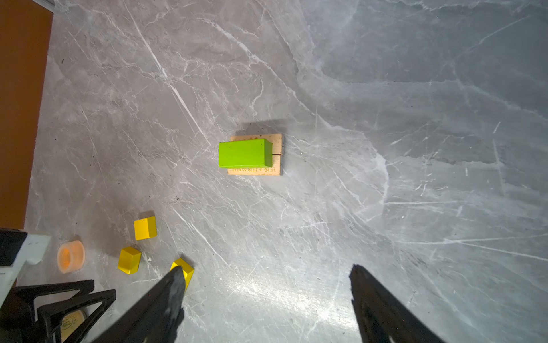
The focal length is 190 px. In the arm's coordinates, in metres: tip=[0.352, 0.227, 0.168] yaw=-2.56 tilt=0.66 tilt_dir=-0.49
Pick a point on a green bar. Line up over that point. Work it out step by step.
Green bar: pixel (240, 154)
Where the gripper would land: (309, 222)
Gap right in the image ≈ -0.071 m
Gap up in the image ≈ 0.077 m
Image right, in the arm's axes = (cos(yaw), sin(yaw)) = (cos(-2.56), sin(-2.56)) = (-0.836, -0.549)
Image up, in the arm's axes = (-sin(yaw), cos(yaw)) = (0.549, -0.836)
Move = gap right × image right + gap up × image up = -0.071 × (-0.836, -0.549) + 0.077 × (0.549, -0.836) = (0.102, -0.025) m
Goal = tip + move = (0.352, 0.227) + (0.102, -0.025) = (0.454, 0.202) m
Length of the move = √(0.102² + (-0.025)²) = 0.105 m
Lined up to begin with (within 0.02 m)? 0.105 ≥ 0.02, so no
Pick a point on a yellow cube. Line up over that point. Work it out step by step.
Yellow cube: pixel (130, 255)
Where the gripper would land: (309, 222)
Gap right in the image ≈ -0.287 m
Gap up in the image ≈ -0.061 m
Image right, in the arm's axes = (cos(yaw), sin(yaw)) = (cos(-2.56), sin(-2.56)) = (-0.836, -0.549)
Image up, in the arm's axes = (-sin(yaw), cos(yaw)) = (0.549, -0.836)
Move = gap right × image right + gap up × image up = -0.287 × (-0.836, -0.549) + (-0.061) × (0.549, -0.836) = (0.206, 0.209) m
Goal = tip + move = (0.352, 0.227) + (0.206, 0.209) = (0.558, 0.436) m
Length of the move = √(0.206² + 0.209²) = 0.293 m
Lined up to begin with (within 0.02 m)? 0.293 ≥ 0.02, so no
